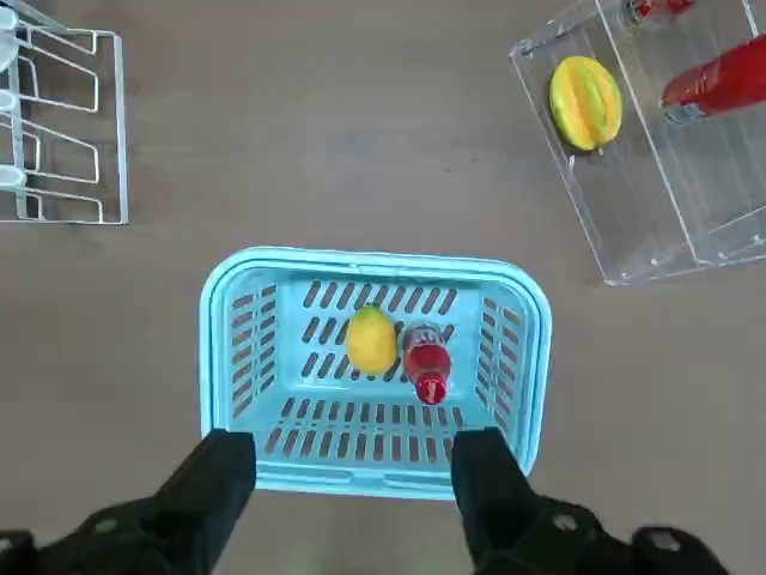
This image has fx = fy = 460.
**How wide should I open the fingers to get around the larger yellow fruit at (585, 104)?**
8 centimetres

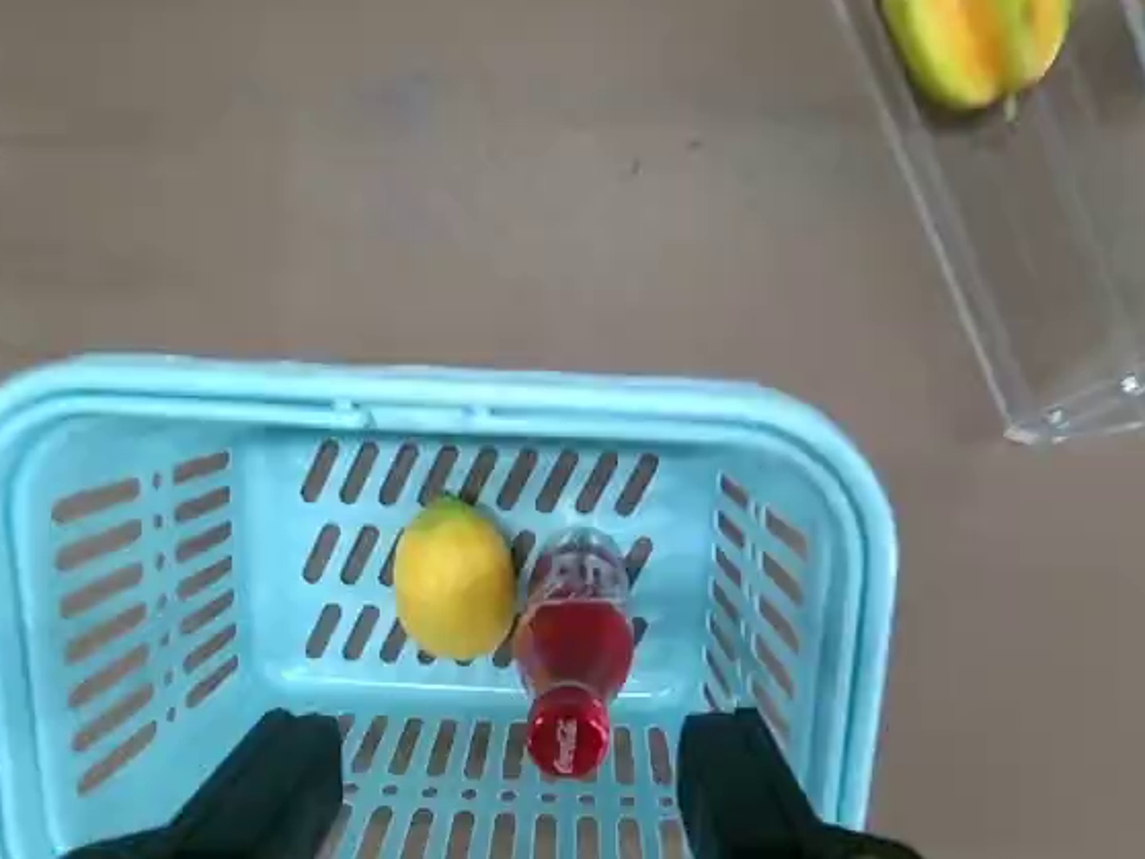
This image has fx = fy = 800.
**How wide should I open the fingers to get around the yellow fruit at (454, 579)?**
6 centimetres

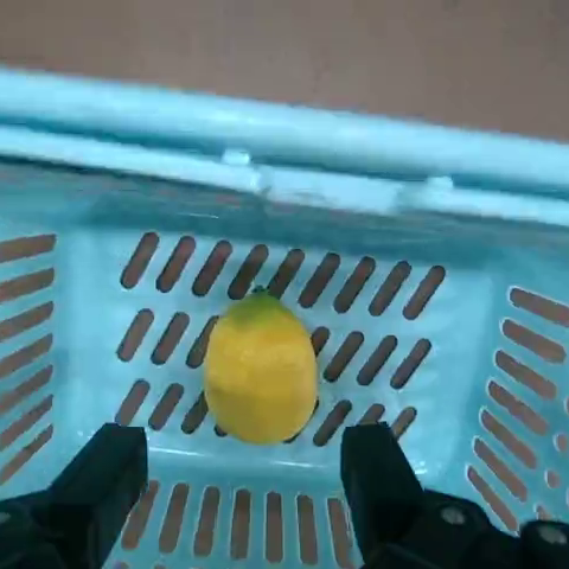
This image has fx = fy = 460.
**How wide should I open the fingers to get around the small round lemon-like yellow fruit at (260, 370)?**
6 centimetres

